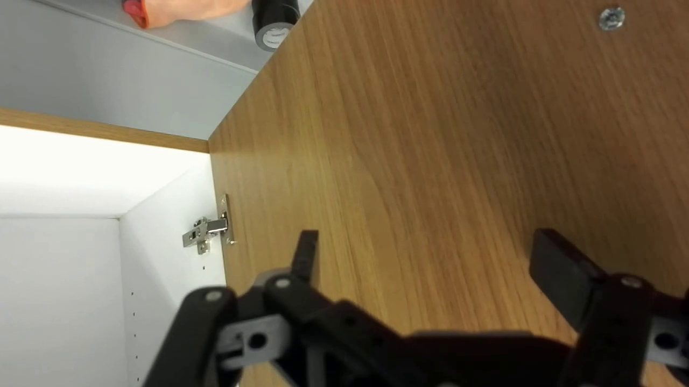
**I'm checking: the point at <589, 237> further than 0.4 metres from the camera? Return a boolean.**
False

**I'm checking: the point at <654, 265> further than 0.4 metres from the camera? Return a boolean.**
False

**I'm checking: the point at <437, 271> further than 0.36 metres from the camera? Return a boolean.**
False

